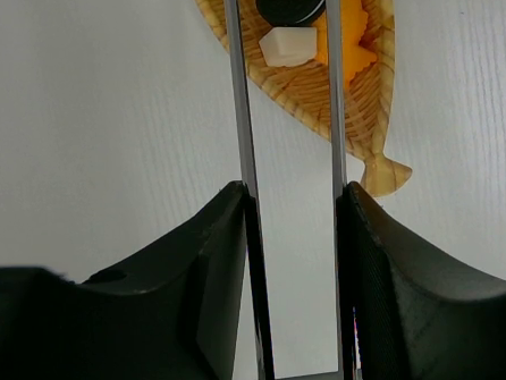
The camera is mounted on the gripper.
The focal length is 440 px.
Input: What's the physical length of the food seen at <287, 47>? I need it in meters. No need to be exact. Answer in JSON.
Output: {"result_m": 0.03}
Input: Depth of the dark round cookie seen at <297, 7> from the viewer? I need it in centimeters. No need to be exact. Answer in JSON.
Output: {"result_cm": 25}
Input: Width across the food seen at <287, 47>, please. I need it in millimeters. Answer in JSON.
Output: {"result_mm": 23}
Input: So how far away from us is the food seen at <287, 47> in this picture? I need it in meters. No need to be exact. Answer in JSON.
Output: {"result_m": 0.24}
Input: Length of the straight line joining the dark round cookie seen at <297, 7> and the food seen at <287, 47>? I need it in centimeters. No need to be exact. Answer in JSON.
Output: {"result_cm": 2}
